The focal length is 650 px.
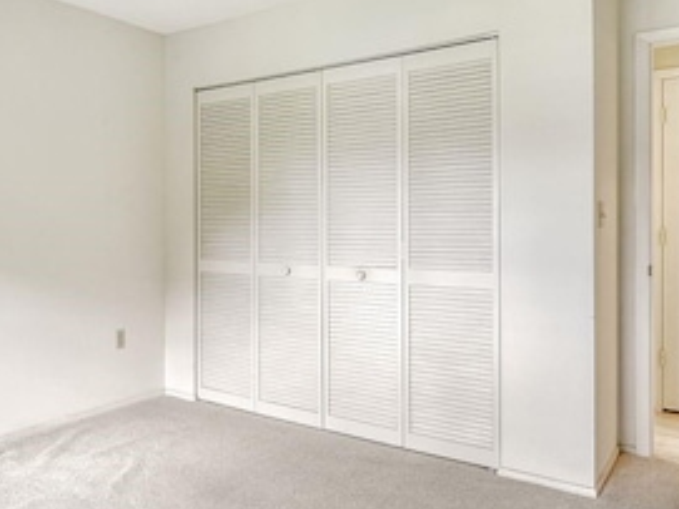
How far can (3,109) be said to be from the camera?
10.1 ft

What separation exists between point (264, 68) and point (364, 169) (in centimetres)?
89

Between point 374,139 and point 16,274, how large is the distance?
202 cm

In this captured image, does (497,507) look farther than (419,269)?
No

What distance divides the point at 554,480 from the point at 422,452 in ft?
1.92

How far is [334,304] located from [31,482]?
181cm

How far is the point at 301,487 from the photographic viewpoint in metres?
2.91

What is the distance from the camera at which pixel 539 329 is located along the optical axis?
10.4 ft

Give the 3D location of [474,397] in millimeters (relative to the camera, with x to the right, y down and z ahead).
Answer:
(577, 659, 3331)

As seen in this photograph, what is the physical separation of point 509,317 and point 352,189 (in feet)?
3.27

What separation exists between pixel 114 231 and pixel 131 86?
942mm

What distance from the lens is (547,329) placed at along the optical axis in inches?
124

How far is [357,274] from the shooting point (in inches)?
142

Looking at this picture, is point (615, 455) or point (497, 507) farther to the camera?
point (615, 455)

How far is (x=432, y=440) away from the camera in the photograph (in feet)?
11.3

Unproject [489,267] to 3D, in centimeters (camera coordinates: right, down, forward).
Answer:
(64, 5, 327)

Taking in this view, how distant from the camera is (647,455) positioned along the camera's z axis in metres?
3.69

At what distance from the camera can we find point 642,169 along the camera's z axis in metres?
3.61

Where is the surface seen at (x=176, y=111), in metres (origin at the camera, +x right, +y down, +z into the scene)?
(-1.09, -0.95, 4.15)

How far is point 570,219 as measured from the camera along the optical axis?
3.09m

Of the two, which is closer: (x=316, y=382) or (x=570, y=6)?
(x=570, y=6)
